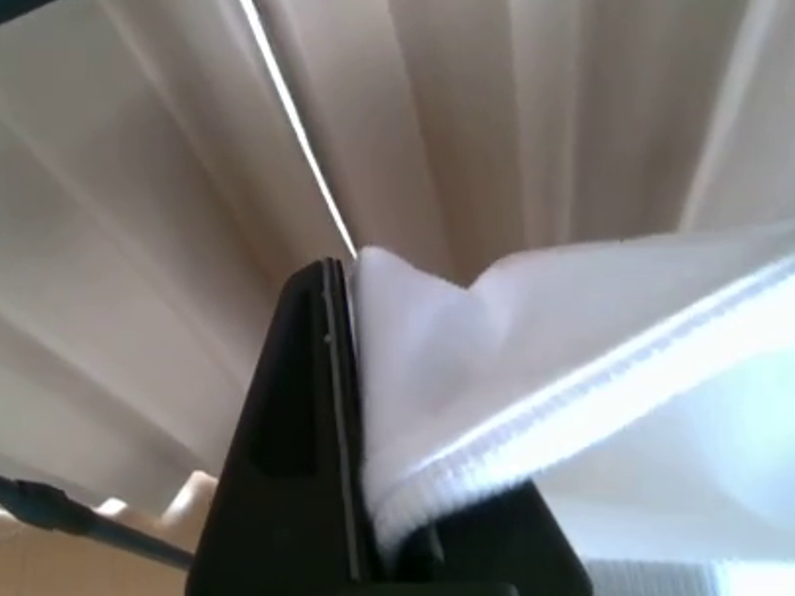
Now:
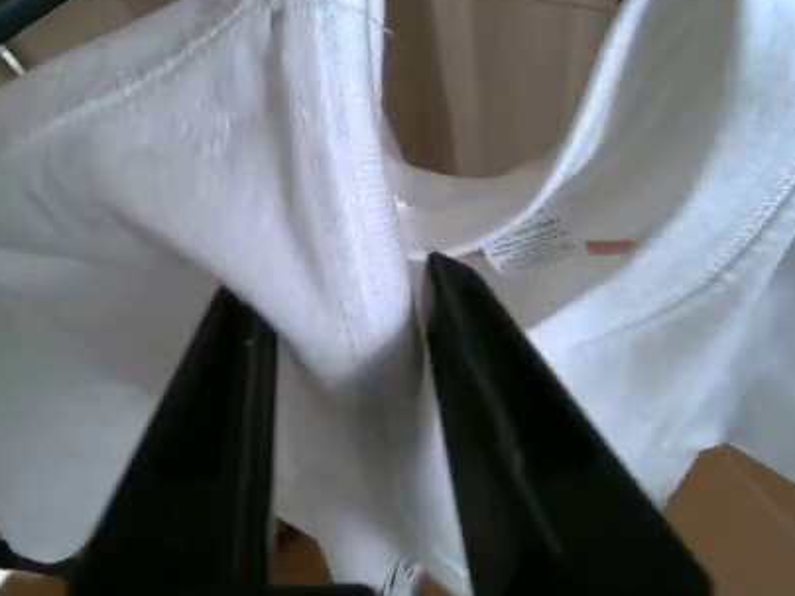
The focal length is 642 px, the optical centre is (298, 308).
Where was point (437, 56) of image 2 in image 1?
[717, 63]
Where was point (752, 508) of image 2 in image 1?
out of view
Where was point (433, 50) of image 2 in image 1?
[716, 54]
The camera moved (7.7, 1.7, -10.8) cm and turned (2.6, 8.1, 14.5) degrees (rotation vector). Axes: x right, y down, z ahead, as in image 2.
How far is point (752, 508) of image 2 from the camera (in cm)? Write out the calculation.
In image 1: out of view, so can't triangulate
Depth ≈ 109.6 cm
